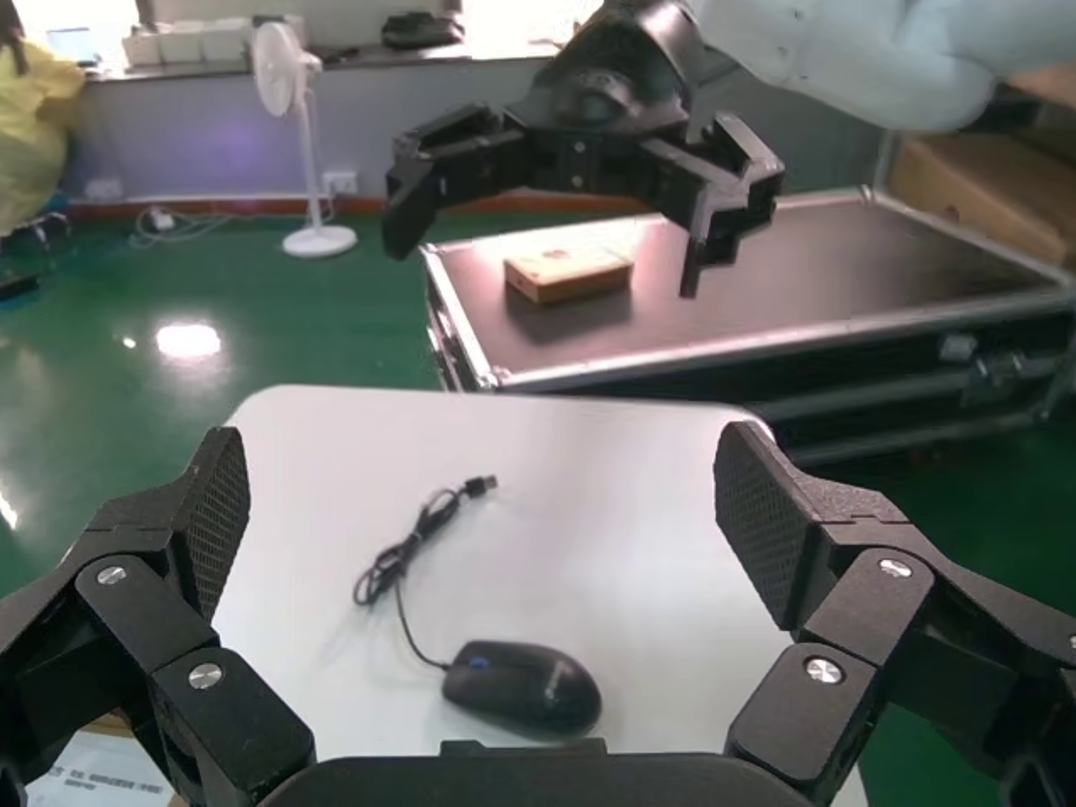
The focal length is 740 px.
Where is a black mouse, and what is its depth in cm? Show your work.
Position in the image: (513, 680)
Opposite edges: (449, 666), (600, 704)
Span in pixels = √((600 - 449)² + (704 - 666)²) = 156 px
Physical span ≈ 11.0 cm
Depth = focal length · physical span / span in pixels = 740 · 11.0 / 156 = 52.2 cm
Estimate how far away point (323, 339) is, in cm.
281.7
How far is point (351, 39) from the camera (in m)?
3.40
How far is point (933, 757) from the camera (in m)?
1.33
